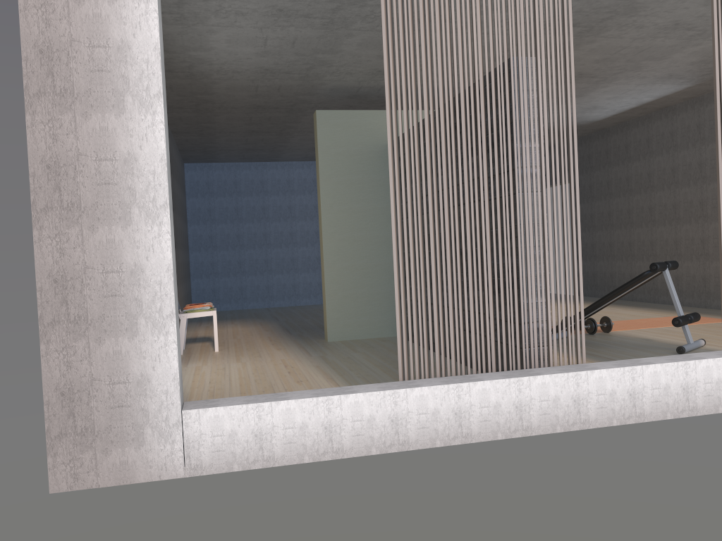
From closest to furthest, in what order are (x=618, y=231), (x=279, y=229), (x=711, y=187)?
(x=711, y=187) < (x=618, y=231) < (x=279, y=229)

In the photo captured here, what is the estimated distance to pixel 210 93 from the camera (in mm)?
6803

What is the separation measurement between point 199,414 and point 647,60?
5775 millimetres

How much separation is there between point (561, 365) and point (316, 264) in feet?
29.0

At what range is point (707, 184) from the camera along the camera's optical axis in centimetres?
805

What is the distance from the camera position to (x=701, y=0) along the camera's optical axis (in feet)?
15.8

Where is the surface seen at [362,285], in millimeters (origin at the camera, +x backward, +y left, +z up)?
(-6885, -12, -167)

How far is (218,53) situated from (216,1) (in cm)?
113

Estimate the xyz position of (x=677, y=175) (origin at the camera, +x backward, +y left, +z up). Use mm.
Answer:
(-8562, -4340, 1308)

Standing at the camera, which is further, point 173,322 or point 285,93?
point 285,93

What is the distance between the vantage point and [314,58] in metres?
5.79

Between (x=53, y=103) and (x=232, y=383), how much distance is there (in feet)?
8.58

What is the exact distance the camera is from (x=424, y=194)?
3.33m

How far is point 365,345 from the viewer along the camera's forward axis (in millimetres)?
6399

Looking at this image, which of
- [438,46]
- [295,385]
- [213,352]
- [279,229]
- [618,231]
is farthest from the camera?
[279,229]

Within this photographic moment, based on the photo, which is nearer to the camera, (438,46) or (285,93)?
(438,46)

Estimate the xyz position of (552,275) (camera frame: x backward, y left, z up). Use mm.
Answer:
(-3494, -1070, -30)

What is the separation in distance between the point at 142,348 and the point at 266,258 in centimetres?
910

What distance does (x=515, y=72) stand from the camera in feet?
11.2

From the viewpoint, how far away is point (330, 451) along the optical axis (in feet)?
9.93

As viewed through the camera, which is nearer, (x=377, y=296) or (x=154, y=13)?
(x=154, y=13)

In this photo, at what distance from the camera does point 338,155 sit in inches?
268

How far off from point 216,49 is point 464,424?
12.9 ft
